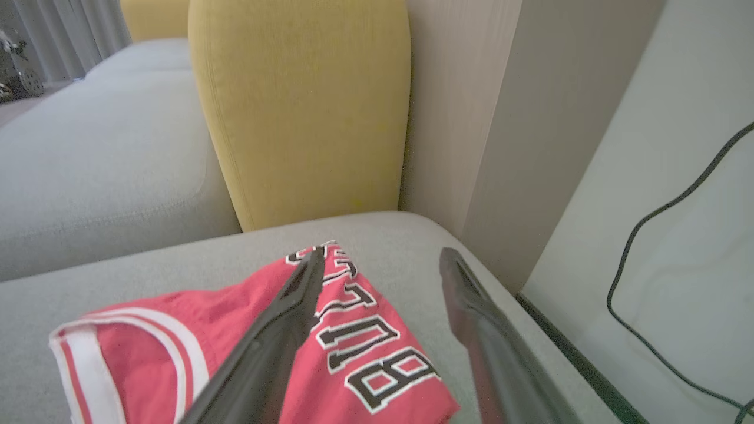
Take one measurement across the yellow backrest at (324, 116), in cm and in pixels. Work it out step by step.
Real size ~ 29.6 cm
Opposite edges: (205, 116), (408, 116)
Size in pixels = 408 - 205 = 203 px
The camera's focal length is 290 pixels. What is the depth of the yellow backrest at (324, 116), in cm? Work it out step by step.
Depth = focal length * real size / size in pixels = 290 * 29.6 / 203 = 42.3 cm
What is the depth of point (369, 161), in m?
0.483
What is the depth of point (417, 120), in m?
0.479
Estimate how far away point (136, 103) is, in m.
0.765
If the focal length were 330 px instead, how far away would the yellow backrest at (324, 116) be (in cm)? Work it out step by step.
Depth = focal length * real size / size in pixels = 330 * 29.6 / 203 = 48.1 cm
